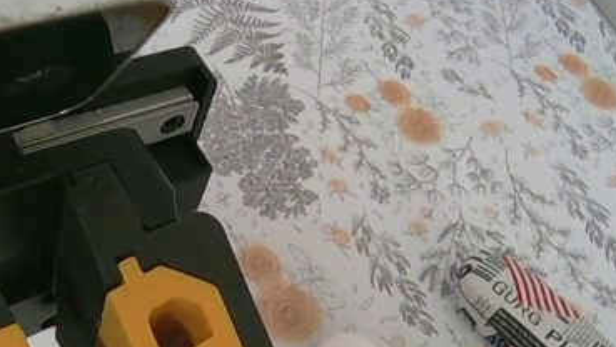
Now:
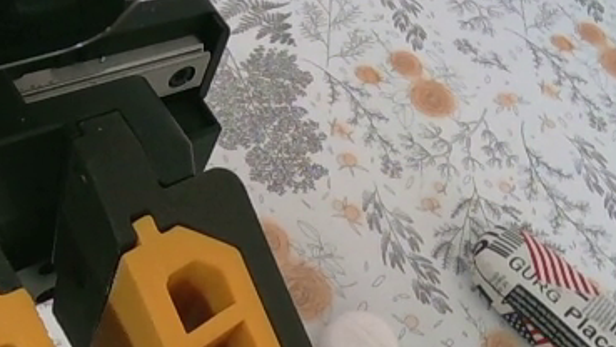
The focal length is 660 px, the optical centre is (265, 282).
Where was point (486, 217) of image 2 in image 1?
[471, 242]
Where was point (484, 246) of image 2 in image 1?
[469, 270]
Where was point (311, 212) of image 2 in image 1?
[302, 236]
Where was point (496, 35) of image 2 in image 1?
[482, 65]
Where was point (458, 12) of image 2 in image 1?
[445, 43]
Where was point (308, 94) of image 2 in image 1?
[299, 122]
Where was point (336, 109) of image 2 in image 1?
[327, 136]
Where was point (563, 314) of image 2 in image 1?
[544, 336]
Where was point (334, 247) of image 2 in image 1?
[324, 271]
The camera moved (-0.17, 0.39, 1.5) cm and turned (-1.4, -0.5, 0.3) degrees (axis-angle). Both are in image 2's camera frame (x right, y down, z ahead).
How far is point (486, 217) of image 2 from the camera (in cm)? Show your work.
In image 1: (471, 242)
Lens distortion: small
Without the rotation = (471, 242) rotated by (1.4, 0.5, -0.3) degrees = (477, 225)
Disparity in x = 477 − 486 = -9 px, too small to triangulate
Depth ≈ 49.0 cm
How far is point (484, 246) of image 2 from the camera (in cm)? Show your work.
In image 1: (469, 270)
Lens distortion: small
Without the rotation = (469, 270) rotated by (1.4, 0.5, -0.3) degrees = (475, 253)
Disparity in x = 475 − 484 = -9 px, too small to triangulate
Depth ≈ 44.3 cm
